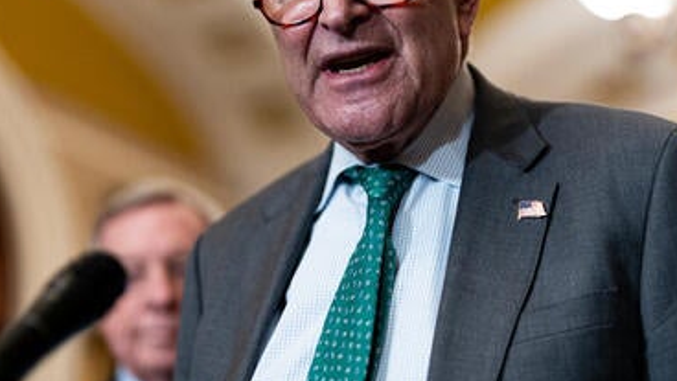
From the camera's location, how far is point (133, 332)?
3022 millimetres

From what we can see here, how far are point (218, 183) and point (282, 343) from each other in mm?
6448

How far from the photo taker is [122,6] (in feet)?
24.4

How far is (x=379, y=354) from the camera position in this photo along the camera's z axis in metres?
1.54

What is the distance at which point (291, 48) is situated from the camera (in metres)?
1.64

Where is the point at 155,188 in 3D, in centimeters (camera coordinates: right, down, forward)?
(-37, 0, 313)

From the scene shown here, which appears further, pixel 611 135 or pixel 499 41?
pixel 499 41

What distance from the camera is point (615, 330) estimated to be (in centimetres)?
145

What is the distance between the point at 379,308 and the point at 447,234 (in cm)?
11

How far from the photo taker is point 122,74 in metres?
7.59

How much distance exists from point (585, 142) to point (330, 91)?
271mm

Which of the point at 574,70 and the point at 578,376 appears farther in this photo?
the point at 574,70

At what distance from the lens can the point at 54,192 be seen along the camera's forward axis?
6.84 m

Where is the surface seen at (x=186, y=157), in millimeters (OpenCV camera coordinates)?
(-779, -170, 7975)

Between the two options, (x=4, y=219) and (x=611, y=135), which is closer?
(x=611, y=135)

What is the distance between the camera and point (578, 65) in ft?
27.4

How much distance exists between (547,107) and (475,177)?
14cm

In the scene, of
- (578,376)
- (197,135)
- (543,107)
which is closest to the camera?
(578,376)

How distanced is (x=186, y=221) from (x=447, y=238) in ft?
4.95

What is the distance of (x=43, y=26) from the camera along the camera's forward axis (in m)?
7.00

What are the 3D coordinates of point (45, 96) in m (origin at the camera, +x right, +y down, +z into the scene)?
(-1.31, -0.42, 6.96)

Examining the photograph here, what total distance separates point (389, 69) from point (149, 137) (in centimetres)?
622

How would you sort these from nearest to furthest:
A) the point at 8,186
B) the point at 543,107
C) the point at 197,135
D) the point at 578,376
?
the point at 578,376, the point at 543,107, the point at 8,186, the point at 197,135
